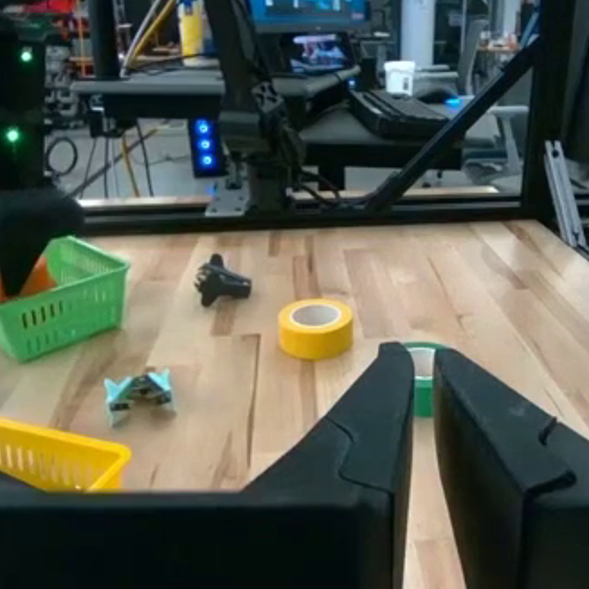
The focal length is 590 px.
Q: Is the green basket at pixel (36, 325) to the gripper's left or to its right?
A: left
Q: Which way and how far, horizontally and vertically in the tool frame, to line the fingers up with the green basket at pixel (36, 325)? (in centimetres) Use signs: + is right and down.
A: -26.7, 13.6
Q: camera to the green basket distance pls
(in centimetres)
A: 44.5
